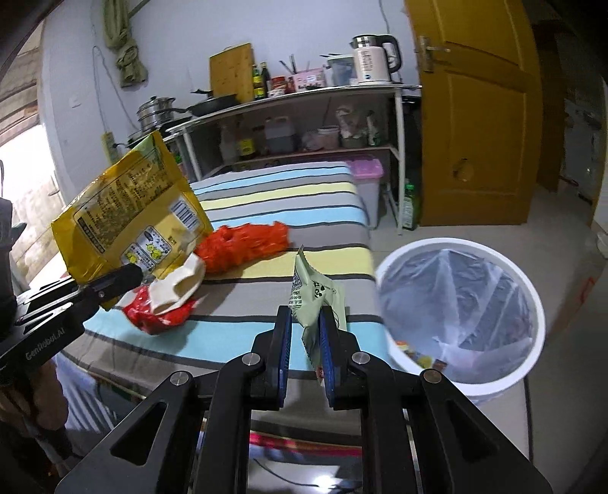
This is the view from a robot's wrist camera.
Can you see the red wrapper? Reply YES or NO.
YES.

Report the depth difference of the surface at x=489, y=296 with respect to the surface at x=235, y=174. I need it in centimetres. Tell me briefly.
About -29.2 cm.

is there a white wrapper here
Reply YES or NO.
YES.

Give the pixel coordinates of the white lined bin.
x=460, y=304

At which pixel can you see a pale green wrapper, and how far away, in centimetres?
x=314, y=300, 12.8 cm

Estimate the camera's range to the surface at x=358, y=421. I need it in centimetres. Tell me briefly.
Roughly 11.8 cm from the viewpoint.

